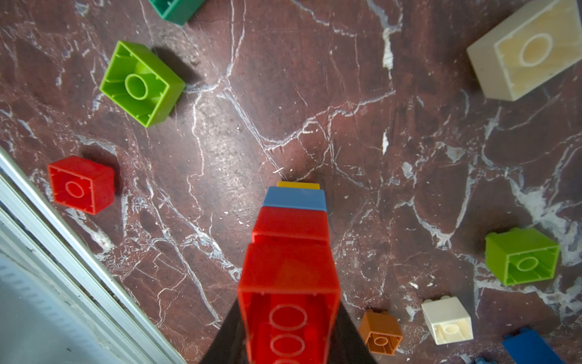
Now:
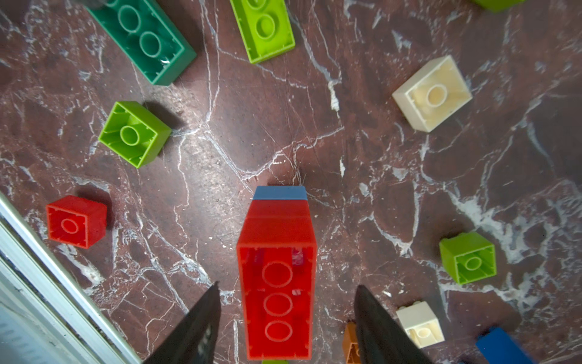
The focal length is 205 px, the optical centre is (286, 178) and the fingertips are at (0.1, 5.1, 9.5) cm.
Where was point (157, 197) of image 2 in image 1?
[168, 164]
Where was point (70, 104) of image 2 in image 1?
[67, 46]
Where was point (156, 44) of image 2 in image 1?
out of view
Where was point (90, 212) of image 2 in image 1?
[95, 176]
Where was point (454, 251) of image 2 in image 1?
[507, 249]
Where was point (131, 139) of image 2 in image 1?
[138, 92]
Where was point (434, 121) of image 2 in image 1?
[523, 87]
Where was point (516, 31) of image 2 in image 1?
out of view
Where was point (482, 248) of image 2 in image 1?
[544, 248]
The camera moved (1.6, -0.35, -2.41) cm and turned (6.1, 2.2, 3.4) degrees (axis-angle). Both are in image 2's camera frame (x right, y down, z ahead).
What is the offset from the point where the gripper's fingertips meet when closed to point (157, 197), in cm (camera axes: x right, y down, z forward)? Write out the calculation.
Same point in image 1: (168, 164)
Lens distortion: small
Without the rotation = (168, 164) rotated by (-6.1, -2.2, -3.4) degrees = (157, 193)
Disparity in y = 193 − 197 = -4 px, too small to triangulate
Depth ≈ 18.5 cm
Right of the camera = (x − centre x) × depth ÷ focal length = (157 − 286) × 18.5 ÷ 205 = -11.6 cm
Down from the camera = (y − centre y) × depth ÷ focal length = (197 − 178) × 18.5 ÷ 205 = 1.7 cm
From the fingertips = (right, down, depth) − fingertips = (-11.6, 1.7, 18.5) − (0.1, 5.1, 9.5) = (-11.7, -3.4, 9.0) cm
Would closing now pinch that exact spot? no
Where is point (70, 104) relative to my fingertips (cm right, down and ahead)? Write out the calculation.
Same point in image 1: (67, 46)
Lens distortion: small, but non-square pixels can throw off triangulation
Depth ≈ 16.0 cm
Right of the camera ≈ -16.9 cm
Down from the camera ≈ -5.4 cm
From the fingertips = (right, down, depth) − fingertips = (-16.9, -5.4, 16.0) − (0.1, 5.1, 9.5) = (-17.0, -10.5, 6.5) cm
Would closing now pinch that exact spot? no
